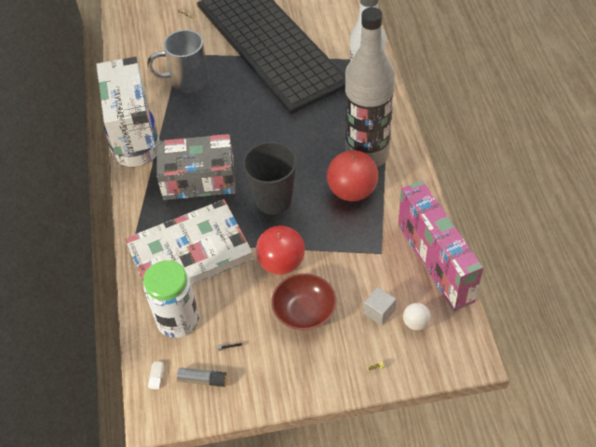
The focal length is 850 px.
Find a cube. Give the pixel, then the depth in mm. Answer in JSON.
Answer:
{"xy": [380, 305], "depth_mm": 1246}

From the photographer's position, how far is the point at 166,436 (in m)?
1.18

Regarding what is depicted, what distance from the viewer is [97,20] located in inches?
113.39

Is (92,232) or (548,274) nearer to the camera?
(548,274)

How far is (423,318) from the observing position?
1231 millimetres

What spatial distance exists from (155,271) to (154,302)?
0.04m

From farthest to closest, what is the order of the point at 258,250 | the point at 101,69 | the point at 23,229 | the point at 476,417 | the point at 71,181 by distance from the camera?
the point at 71,181 → the point at 476,417 → the point at 23,229 → the point at 101,69 → the point at 258,250

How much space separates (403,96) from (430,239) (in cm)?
38.2

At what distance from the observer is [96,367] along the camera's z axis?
6.909 ft

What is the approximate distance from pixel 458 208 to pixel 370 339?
1165 millimetres

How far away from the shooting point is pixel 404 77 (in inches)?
104.47

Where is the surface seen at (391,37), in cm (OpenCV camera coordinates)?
(30.4, -60.3, 276.3)

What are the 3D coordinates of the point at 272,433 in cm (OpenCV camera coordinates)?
(-6.0, 49.0, 198.8)

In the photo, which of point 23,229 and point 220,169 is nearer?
point 220,169

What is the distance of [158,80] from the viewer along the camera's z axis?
1.59 m

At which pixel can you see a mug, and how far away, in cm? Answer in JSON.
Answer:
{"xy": [185, 67], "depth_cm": 151.6}

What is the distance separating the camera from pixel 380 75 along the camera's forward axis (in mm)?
1284

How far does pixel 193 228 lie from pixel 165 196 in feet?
0.31

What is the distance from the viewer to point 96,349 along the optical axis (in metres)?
2.14
